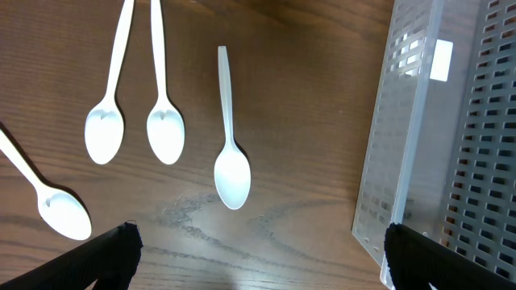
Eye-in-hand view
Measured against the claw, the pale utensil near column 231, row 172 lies left.
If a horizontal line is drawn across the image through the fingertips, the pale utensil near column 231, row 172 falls above it.
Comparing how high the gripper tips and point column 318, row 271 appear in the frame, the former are higher.
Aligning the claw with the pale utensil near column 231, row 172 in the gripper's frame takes 3.0 cm to the left and 7.7 cm down.
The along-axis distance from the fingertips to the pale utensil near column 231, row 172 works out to 16.7 cm.
